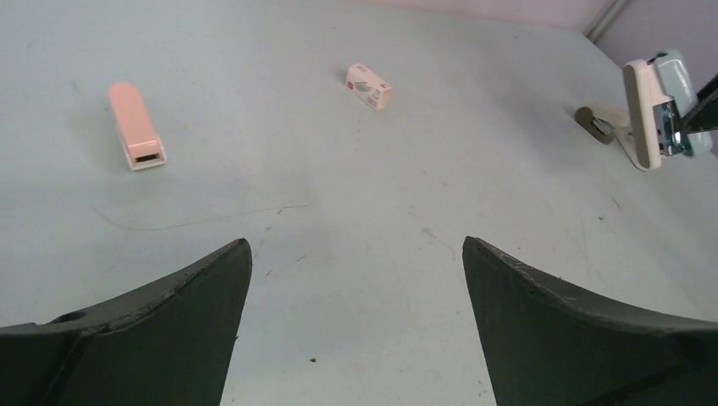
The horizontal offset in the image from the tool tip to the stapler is 28.6 centimetres right.
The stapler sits 33.4 centimetres from the camera.
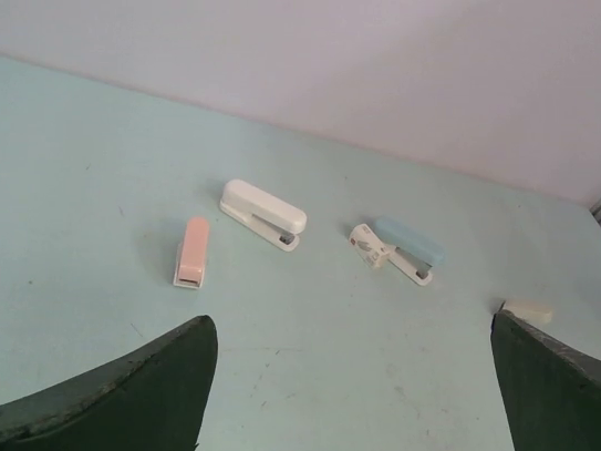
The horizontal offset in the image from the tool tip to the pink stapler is 16.0 centimetres left.
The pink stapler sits 46.1 centimetres from the camera.
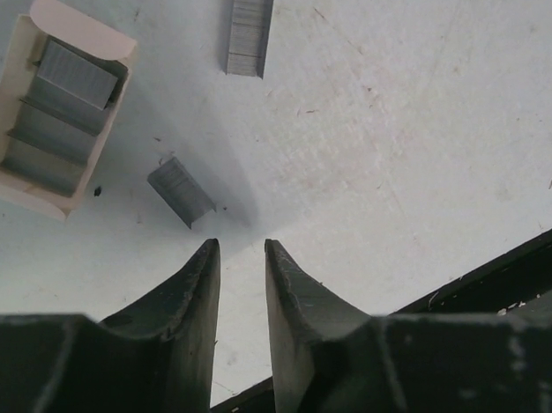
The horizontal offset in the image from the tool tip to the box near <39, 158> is 6.9 centimetres left.
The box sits 12.9 centimetres from the camera.
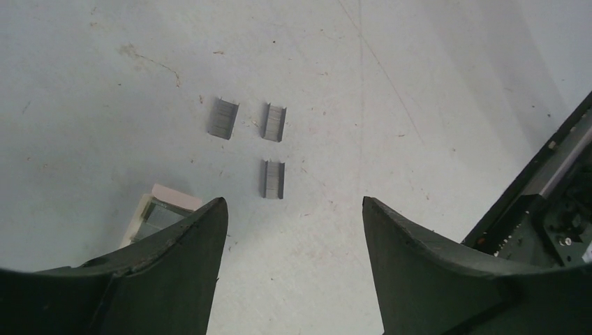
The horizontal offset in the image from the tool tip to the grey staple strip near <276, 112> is 1.3 centimetres left.
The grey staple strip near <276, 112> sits 22.0 centimetres from the camera.
